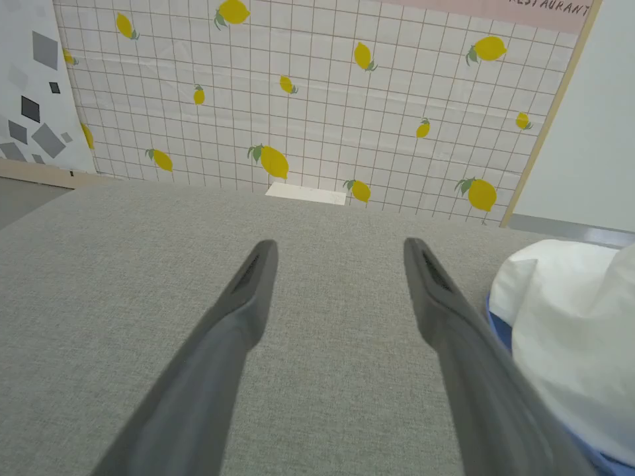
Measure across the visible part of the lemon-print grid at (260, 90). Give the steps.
Physical span ≈ 114.2 cm
Opposite edges: (72, 67), (515, 123)
Span in pixels = √((515 − 72)² + (123 − 67)²) = 447 px
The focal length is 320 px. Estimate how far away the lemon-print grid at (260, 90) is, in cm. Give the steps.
Depth = focal length × physical span ÷ span in pixels = 320 × 114.2 ÷ 447 = 81.8 cm
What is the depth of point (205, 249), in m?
0.30
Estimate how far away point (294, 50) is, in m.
0.76
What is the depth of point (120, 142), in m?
0.93
